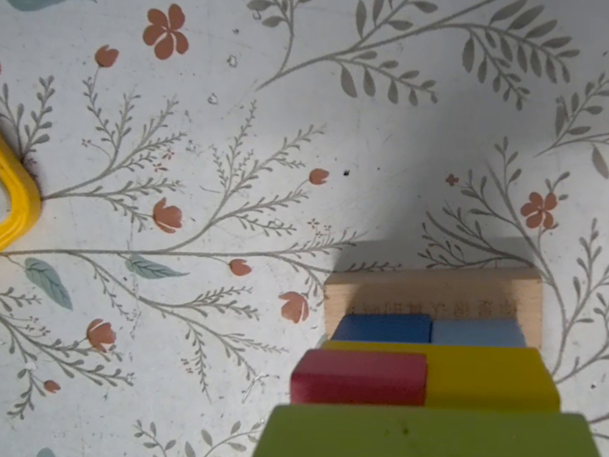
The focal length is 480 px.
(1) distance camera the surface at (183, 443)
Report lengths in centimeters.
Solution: 21.2 centimetres
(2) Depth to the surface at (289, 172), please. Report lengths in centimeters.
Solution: 18.1 centimetres
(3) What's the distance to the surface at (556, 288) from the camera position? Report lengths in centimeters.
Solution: 15.9 centimetres
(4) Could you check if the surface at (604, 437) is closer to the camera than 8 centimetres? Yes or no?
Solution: no
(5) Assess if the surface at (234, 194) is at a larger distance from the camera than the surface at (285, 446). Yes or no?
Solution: yes
